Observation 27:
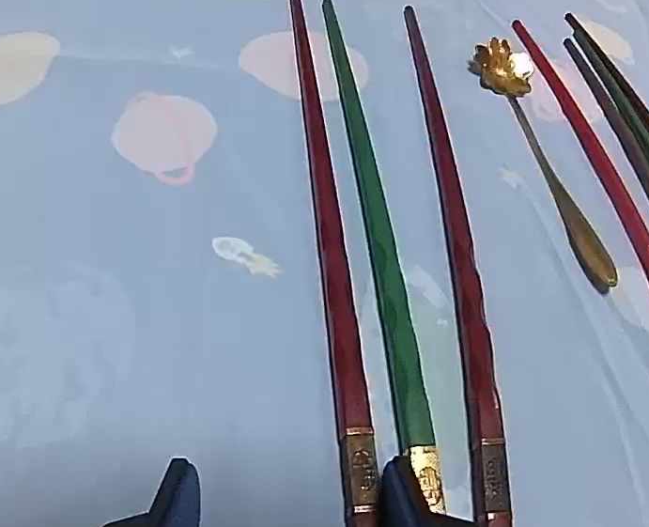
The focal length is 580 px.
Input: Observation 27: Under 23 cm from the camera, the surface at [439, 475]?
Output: yep
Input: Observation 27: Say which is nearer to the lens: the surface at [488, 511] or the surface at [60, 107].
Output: the surface at [488, 511]
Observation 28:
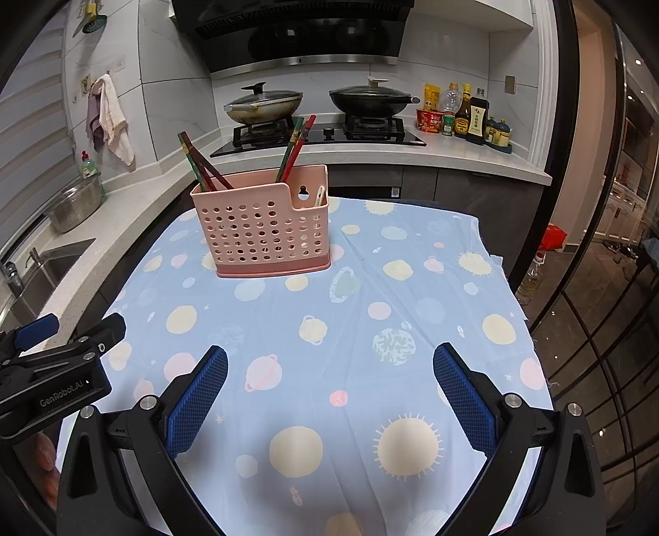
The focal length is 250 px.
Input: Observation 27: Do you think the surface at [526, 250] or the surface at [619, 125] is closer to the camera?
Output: the surface at [526, 250]
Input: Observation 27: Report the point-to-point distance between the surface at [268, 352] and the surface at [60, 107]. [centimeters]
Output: 12.0 cm
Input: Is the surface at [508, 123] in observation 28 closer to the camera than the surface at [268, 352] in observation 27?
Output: nope
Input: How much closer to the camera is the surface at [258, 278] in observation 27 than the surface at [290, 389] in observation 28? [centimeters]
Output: 9.7 cm
